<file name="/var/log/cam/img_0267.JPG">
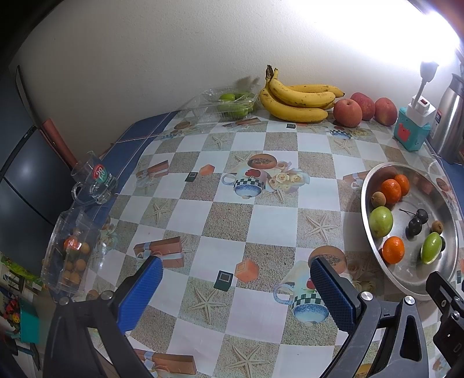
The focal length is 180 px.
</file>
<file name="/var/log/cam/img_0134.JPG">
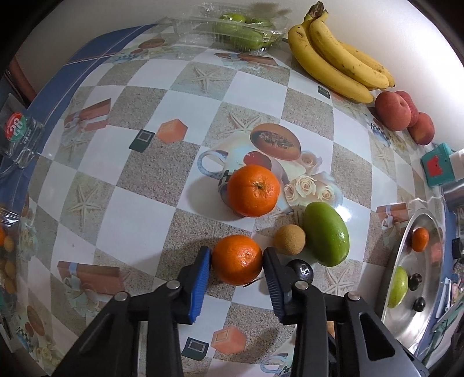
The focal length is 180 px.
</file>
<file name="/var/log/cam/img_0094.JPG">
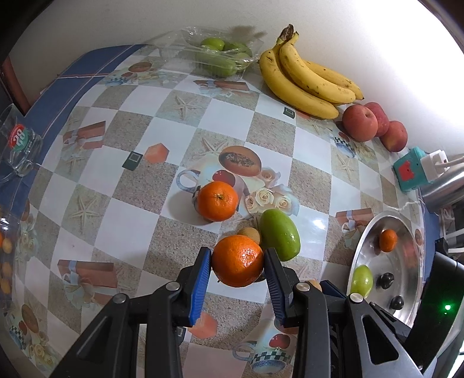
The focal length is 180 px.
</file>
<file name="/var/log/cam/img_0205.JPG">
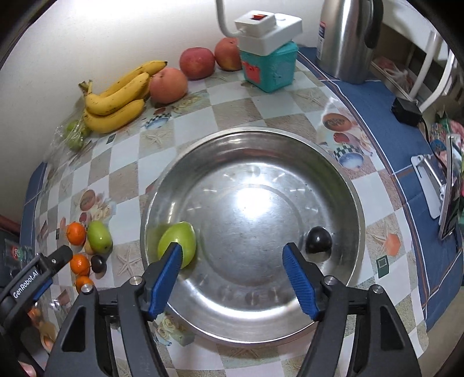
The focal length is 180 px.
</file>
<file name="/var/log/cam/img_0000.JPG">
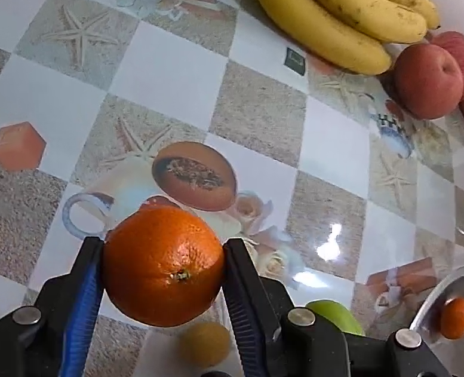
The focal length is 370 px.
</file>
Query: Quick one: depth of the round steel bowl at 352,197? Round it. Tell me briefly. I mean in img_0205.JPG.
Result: Depth: 15 cm.
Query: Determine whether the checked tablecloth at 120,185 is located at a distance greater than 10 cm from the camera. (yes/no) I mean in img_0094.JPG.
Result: yes
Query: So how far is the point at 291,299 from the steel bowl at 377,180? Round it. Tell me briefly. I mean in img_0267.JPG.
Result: 22 cm or so.
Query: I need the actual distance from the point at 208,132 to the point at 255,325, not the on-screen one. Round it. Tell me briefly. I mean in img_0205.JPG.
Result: Approximately 25 cm.
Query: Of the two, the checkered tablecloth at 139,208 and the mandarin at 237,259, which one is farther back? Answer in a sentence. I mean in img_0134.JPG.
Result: I'd go with the checkered tablecloth.
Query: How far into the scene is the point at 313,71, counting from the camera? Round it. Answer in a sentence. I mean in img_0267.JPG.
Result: I'd estimate 35 cm.
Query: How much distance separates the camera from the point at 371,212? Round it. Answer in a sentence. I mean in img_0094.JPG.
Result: It's roughly 23 cm from the lens.
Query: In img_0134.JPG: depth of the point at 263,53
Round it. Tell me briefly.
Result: About 20 cm.
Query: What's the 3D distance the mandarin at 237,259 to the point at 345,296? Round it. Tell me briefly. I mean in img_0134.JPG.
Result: Just about 7 cm.
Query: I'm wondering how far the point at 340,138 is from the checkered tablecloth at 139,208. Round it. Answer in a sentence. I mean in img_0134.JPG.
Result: That's roughly 22 cm.
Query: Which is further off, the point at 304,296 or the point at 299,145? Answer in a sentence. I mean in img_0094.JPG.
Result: The point at 299,145 lies farther out.
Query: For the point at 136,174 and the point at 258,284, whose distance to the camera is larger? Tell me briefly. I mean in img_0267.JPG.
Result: The point at 136,174, by depth.
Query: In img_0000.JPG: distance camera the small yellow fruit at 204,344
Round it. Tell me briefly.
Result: About 17 cm.
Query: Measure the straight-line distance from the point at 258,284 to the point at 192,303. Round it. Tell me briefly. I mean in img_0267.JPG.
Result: About 9 cm, straight-line.
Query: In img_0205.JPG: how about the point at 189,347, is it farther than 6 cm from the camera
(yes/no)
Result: yes
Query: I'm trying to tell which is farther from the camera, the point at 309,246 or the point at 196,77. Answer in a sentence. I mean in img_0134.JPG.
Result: The point at 196,77 is deeper.
